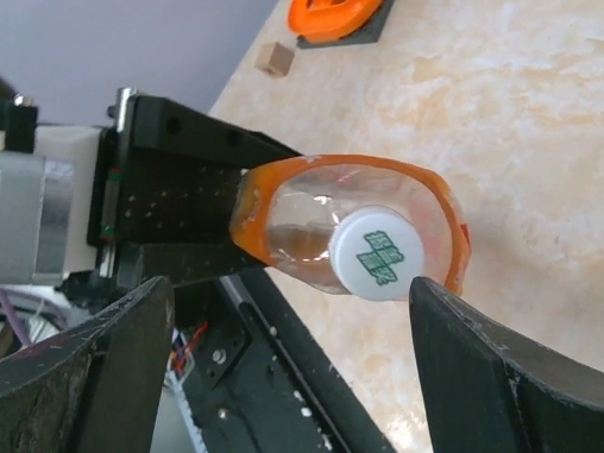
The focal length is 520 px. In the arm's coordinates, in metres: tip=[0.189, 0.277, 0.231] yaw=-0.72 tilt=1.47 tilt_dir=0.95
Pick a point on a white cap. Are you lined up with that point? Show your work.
White cap: at (377, 247)
Going straight down, the gripper lands at: (564, 403)
Error right in the image: about 0.013 m (as if seen from straight overhead; perspective puts the point's pixel left of the landing spot)
Error up in the image: about 0.018 m
Image right, in the arm's axes = (cos(yaw), sin(yaw)) = (cos(-0.72), sin(-0.72)) = (0.752, -0.659)
Image up, in the arm's axes = (-sin(yaw), cos(yaw)) = (0.659, 0.752)
Move = error right * image right + error up * image up = 0.013 * (0.752, -0.659) + 0.018 * (0.659, 0.752) = (0.022, 0.005) m
Target = tip + move = (0.189, 0.277) + (0.022, 0.005) = (0.211, 0.282) m
Length of the move = sqrt(0.022^2 + 0.005^2) = 0.023 m
Lined up (within 0.02 m)? 0.023 >= 0.02, so no
